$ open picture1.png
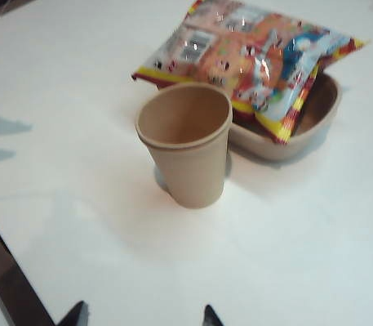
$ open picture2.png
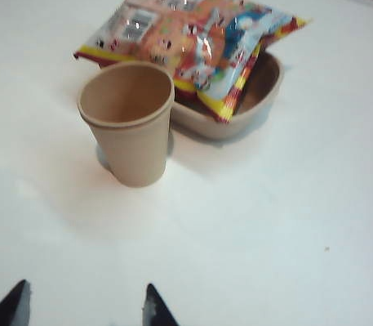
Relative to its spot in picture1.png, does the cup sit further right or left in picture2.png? left
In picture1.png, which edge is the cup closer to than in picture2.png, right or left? right
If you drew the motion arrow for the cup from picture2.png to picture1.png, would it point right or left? right
